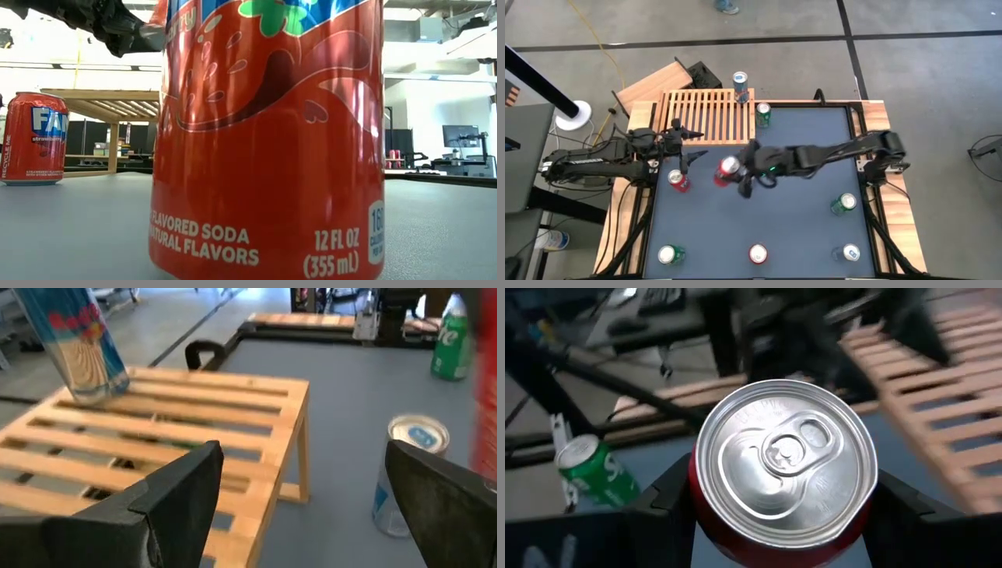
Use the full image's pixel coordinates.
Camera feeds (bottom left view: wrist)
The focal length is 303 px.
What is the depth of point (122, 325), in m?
3.453
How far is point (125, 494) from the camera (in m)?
0.067
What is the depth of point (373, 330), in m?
0.742
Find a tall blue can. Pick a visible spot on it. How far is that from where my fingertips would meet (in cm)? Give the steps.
Where the fingertips would meet: pixel (304, 456), depth ≈ 11.0 cm
Tall blue can: pixel (68, 321), depth ≈ 24.5 cm
Forward = object depth - fingertip depth = 24.5 - 11.0 = 13.5 cm
Right of the fingertips ≈ -18.0 cm
Down from the fingertips ≈ -8.6 cm
Total distance = √(forward² + right² + down²) = √(13.5² + (-18.0)² + (-8.6)²) = 24.1 cm
